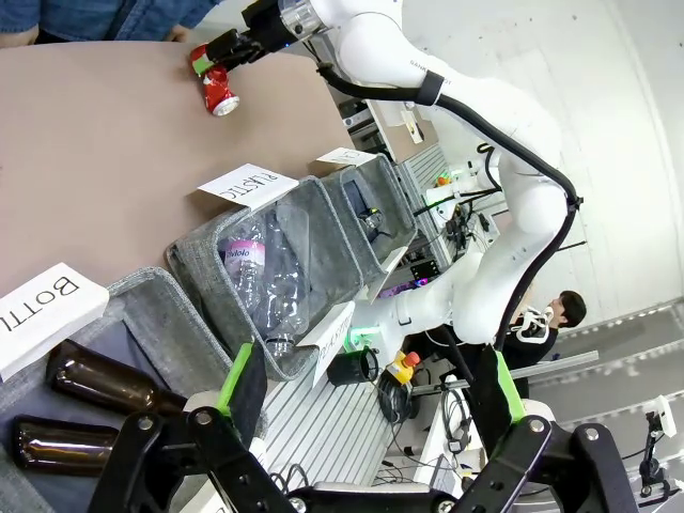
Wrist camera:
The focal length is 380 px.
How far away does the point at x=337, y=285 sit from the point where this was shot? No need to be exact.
28 in.
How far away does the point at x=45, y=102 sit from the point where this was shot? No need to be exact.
13 in.
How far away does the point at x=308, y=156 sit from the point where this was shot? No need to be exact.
31 in.
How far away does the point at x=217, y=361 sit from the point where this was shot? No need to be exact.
15 in.
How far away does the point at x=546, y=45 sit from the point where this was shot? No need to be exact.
87 in.
